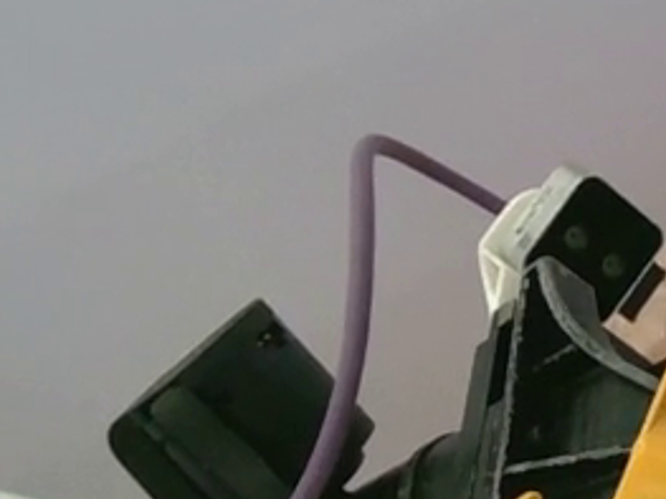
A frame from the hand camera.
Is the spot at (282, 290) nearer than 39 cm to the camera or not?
nope

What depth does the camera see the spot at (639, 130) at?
87.9 cm

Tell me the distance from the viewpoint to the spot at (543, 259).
32.9 cm

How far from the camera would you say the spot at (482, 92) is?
85.5 cm

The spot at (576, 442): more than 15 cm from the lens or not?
yep

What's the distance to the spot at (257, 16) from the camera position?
82.3 cm

